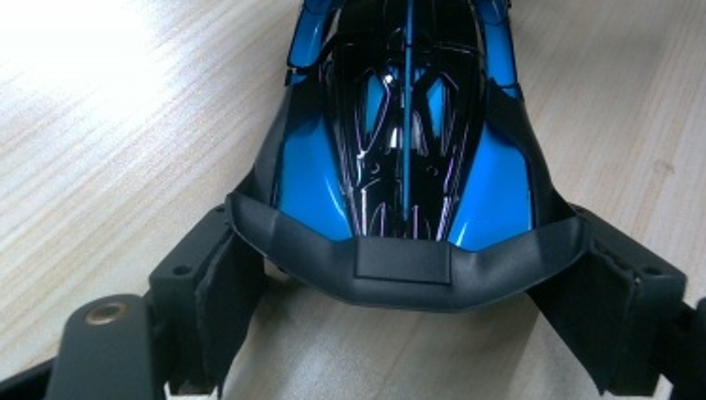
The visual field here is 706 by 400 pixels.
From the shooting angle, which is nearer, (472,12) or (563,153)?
(472,12)

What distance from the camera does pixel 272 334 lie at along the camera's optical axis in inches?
3.97

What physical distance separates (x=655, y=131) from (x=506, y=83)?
3.06 inches

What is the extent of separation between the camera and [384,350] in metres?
0.099

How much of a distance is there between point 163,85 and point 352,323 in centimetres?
10.4

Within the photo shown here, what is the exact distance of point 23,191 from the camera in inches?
4.75

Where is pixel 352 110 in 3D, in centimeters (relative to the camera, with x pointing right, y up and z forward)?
(0.0, 1.8, 8.4)

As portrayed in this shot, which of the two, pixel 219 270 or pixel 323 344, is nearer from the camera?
pixel 219 270

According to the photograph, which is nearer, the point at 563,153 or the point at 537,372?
the point at 537,372

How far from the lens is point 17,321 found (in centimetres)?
10.2

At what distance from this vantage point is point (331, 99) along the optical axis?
8.7cm

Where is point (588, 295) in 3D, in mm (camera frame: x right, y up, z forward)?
(42, -17, 72)

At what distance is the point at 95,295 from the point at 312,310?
0.185 feet

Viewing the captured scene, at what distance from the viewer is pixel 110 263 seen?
11.0 cm

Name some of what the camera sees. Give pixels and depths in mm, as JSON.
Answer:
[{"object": "blue toy car", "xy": [406, 133], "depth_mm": 79}]

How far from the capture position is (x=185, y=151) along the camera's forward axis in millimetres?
128

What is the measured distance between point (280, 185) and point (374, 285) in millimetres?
25

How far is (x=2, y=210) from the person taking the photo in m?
0.117
